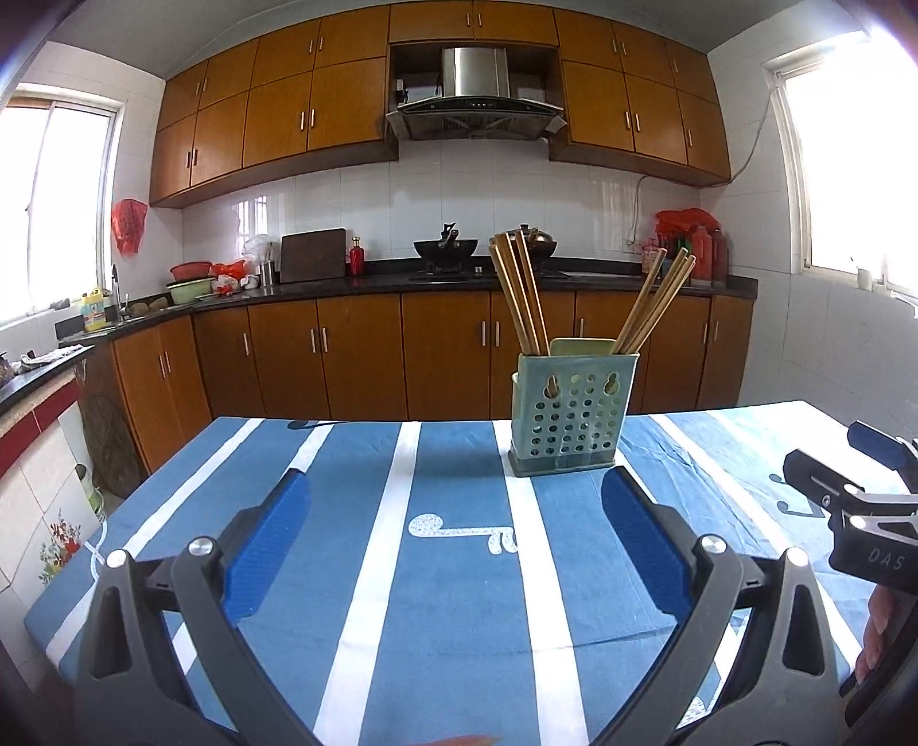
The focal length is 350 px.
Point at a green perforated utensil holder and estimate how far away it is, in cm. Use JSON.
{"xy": [568, 431], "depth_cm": 36.6}
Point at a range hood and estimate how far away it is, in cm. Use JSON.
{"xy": [476, 104], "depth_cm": 126.9}
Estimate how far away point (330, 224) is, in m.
1.85
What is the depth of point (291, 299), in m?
1.42
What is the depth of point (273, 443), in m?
0.44
